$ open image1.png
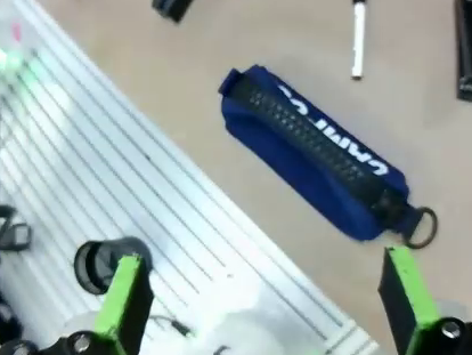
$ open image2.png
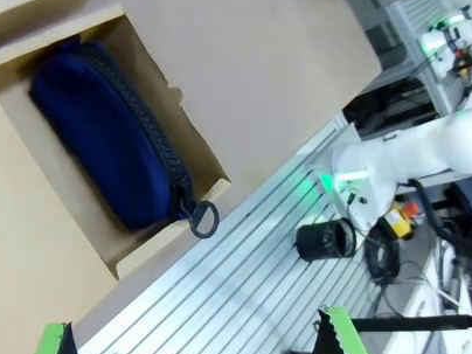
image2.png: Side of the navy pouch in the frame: left.
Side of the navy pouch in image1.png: right.
